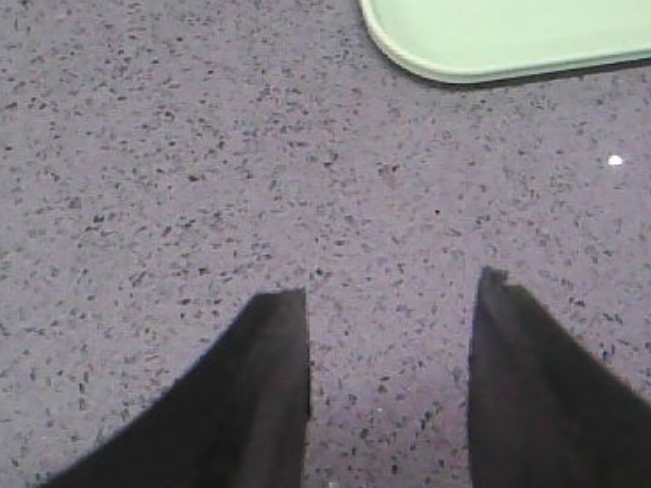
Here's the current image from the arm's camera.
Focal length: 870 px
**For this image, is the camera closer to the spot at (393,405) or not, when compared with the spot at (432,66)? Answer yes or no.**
yes

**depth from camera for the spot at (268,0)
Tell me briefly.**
Looks like 32.4 cm.

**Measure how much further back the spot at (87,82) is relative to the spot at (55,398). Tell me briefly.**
Just about 5.1 cm.

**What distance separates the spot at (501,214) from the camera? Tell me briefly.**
Looks like 28.3 cm.

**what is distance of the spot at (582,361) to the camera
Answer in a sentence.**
It's 9.4 cm away.

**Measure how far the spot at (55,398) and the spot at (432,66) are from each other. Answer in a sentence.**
I'd say 15.7 cm.

